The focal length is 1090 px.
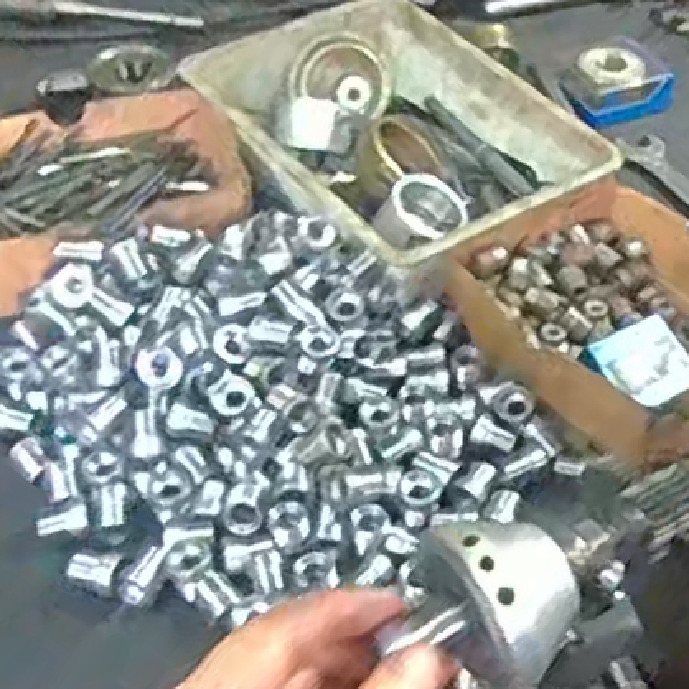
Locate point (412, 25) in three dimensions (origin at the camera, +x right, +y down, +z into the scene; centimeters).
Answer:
(4.8, -22.2, 76.3)

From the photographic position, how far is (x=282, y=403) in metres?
0.562

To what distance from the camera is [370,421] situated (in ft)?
1.862

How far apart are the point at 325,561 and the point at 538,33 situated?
51.9 cm

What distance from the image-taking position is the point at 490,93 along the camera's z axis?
2.378 ft

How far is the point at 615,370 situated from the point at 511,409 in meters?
0.060

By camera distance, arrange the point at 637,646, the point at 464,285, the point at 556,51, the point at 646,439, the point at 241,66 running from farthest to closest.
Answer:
the point at 556,51 → the point at 241,66 → the point at 464,285 → the point at 646,439 → the point at 637,646

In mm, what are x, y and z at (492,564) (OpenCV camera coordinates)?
(41, 61, 300)

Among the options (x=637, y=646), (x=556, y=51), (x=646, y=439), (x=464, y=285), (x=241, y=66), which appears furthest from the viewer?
(x=556, y=51)

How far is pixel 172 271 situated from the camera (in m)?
0.628

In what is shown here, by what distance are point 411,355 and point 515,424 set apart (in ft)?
0.245

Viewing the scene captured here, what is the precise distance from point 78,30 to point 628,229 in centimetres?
47.4

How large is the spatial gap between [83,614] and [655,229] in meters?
0.386

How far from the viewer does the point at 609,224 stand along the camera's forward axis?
0.655m

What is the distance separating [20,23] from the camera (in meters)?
0.908

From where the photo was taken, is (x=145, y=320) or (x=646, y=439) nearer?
(x=646, y=439)

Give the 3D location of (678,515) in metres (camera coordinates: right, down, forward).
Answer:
(0.106, 0.054, 0.336)

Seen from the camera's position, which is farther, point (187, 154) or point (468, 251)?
point (187, 154)

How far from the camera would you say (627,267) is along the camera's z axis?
2.090 ft

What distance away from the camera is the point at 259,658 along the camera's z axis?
286 millimetres

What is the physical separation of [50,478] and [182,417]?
6.9 centimetres

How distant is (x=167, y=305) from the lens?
23.39 inches

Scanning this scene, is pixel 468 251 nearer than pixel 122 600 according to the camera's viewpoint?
No
